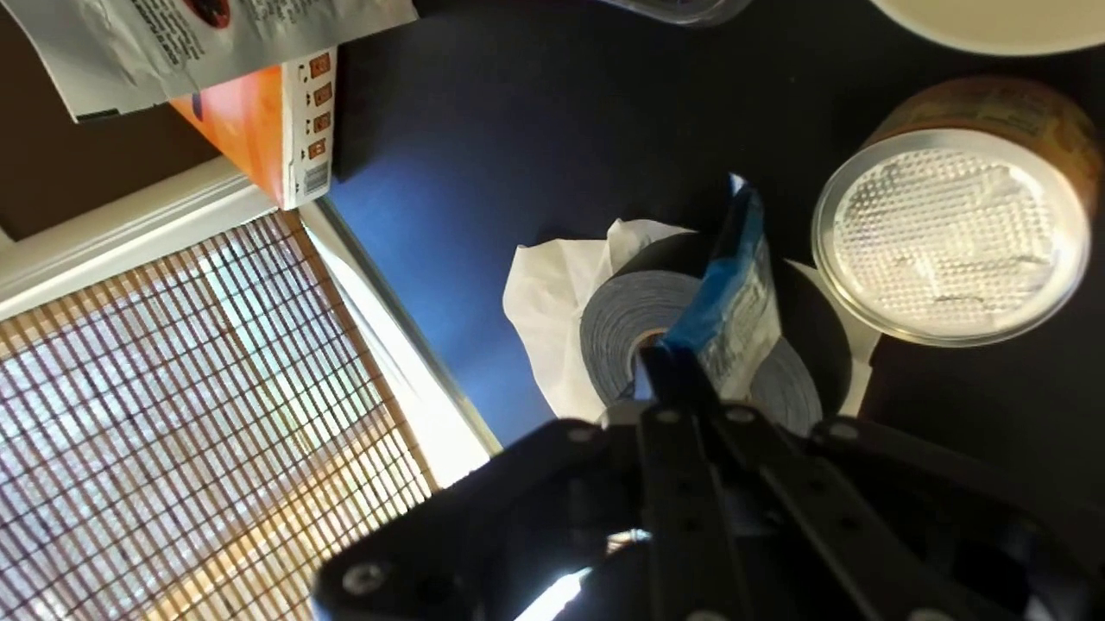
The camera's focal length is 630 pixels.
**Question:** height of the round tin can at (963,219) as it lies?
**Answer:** 0.062 metres

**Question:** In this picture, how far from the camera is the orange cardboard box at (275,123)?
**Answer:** 0.483 metres

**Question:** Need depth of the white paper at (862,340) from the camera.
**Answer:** 0.336 metres

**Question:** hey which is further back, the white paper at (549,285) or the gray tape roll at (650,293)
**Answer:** the white paper

